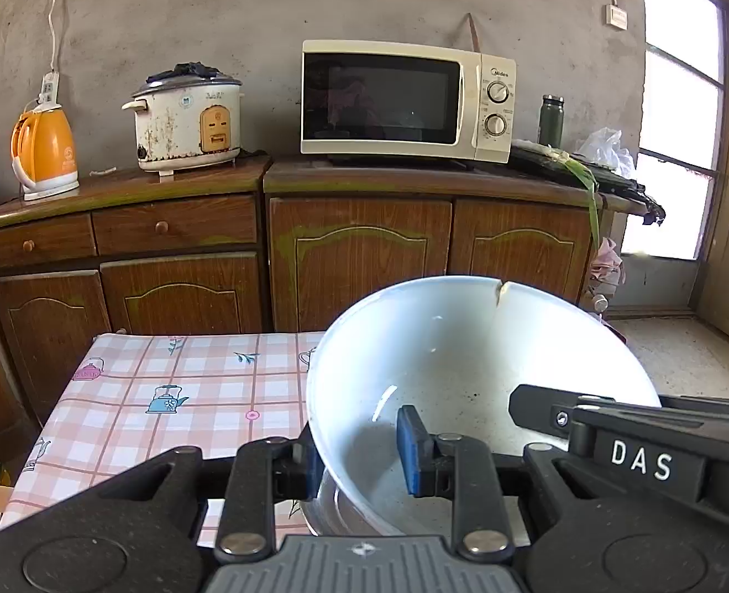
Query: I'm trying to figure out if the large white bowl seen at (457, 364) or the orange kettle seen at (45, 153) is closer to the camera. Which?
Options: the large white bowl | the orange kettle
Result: the large white bowl
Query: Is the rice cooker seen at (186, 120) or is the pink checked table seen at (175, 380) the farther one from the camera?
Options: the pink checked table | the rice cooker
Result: the rice cooker
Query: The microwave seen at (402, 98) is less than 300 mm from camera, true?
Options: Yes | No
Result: No
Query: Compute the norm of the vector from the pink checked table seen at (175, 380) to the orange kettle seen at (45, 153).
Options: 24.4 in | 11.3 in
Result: 24.4 in
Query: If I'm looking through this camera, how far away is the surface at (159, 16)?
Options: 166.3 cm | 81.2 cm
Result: 81.2 cm
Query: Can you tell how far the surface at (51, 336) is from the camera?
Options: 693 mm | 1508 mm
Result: 693 mm
